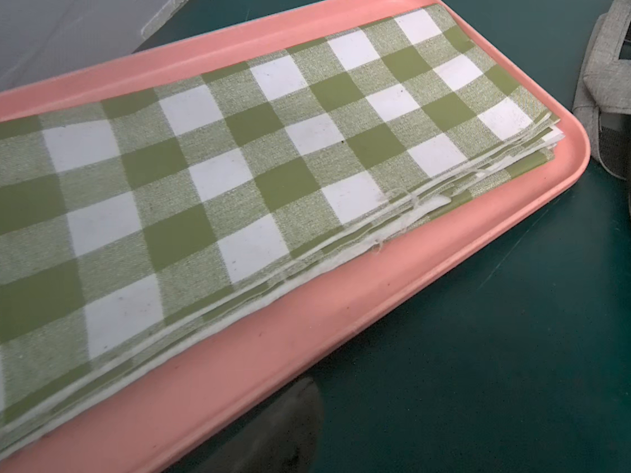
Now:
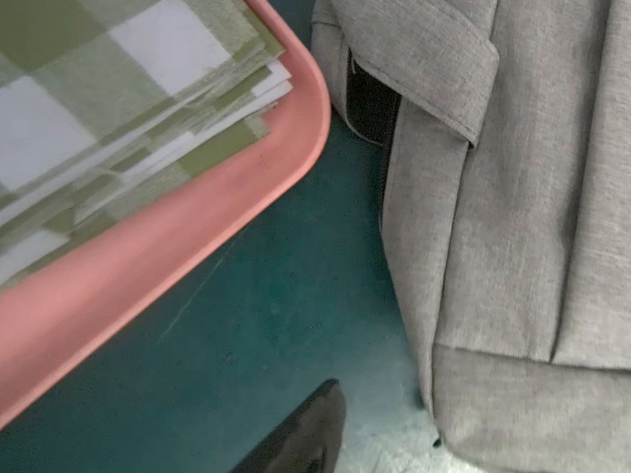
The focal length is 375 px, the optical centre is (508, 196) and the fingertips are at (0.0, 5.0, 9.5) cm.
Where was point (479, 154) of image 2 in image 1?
out of view
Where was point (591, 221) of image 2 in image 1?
out of view
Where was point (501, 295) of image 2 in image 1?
out of view
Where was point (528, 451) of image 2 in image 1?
out of view
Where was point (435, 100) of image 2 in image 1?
out of view
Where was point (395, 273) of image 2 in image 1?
out of view
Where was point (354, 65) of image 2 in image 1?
[600, 126]
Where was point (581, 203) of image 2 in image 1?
out of view
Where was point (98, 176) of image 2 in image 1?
[468, 173]
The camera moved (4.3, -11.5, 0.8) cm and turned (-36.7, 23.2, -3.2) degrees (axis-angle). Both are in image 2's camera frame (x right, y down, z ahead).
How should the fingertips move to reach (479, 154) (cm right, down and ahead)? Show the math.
Same point in image 1: out of view, so can't triangulate
Depth by eye ≈ 14.5 cm
Right of the camera = (x − centre x) × depth ÷ focal length = (479 − 508) × 14.5 ÷ 375 = -1.1 cm
Down from the camera = (y − centre y) × depth ÷ focal length = (154 − 196) × 14.5 ÷ 375 = -1.6 cm
From the fingertips = (right, down, depth) − fingertips = (-1.1, -1.6, 14.5) − (0.0, 5.0, 9.5) = (-1.1, -6.6, 5.0) cm
Between the fingers? no
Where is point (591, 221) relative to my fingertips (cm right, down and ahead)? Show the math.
Same point in image 1: out of view, so can't triangulate
Depth by eye ≈ 13.9 cm
Right of the camera = (x − centre x) × depth ÷ focal length = (591 − 508) × 13.9 ÷ 375 = 3.1 cm
Down from the camera = (y − centre y) × depth ÷ focal length = (221 − 196) × 13.9 ÷ 375 = 0.9 cm
From the fingertips = (right, down, depth) − fingertips = (3.1, 0.9, 13.9) − (0.0, 5.0, 9.5) = (3.1, -4.1, 4.4) cm
Between the fingers? no
